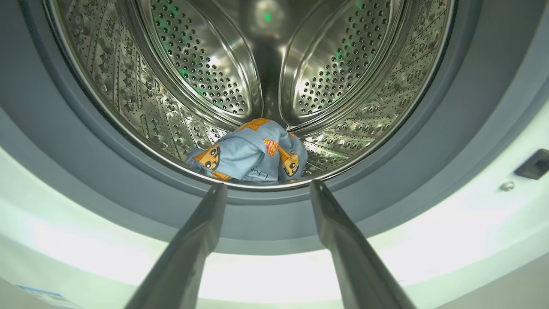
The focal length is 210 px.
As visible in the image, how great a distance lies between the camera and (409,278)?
19.3 cm

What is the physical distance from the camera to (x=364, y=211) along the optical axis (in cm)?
17.3

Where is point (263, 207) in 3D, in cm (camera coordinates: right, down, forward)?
(-1.2, 6.5, 23.3)

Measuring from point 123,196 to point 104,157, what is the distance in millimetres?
39

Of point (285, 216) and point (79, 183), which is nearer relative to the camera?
point (79, 183)

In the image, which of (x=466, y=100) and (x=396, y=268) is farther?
(x=396, y=268)

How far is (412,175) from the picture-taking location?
15.2 cm

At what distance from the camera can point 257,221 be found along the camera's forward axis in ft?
0.717

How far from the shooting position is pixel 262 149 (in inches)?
9.40

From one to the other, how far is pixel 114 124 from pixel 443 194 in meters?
0.277

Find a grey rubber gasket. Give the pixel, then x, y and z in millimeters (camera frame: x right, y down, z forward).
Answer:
[56, 141], at (-157, -6, 143)

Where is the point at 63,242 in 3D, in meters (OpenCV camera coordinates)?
(-0.188, 0.082, 0.175)

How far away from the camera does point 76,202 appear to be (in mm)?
151

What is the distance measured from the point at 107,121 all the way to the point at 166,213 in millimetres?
102

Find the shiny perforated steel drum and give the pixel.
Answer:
(206,64)

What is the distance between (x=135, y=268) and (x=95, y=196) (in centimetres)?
9.8

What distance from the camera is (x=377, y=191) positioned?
174 millimetres

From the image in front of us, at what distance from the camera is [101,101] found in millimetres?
187

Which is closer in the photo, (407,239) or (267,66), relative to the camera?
(407,239)
